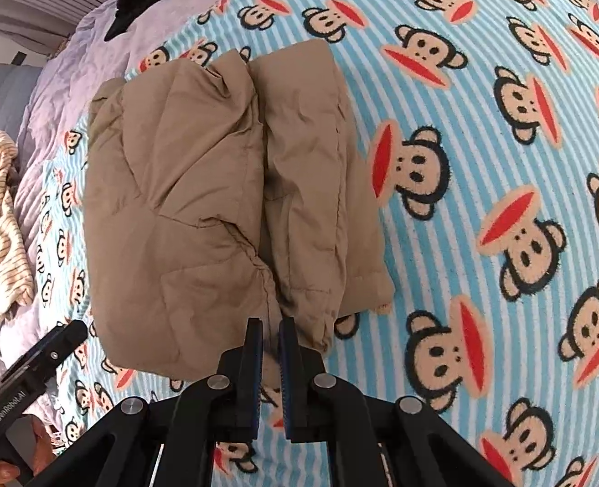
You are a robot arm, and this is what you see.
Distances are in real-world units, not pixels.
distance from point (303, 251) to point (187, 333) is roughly 81 mm
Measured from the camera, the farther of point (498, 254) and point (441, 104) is point (441, 104).
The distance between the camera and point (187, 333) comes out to 146 mm.
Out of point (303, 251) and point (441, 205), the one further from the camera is point (441, 205).
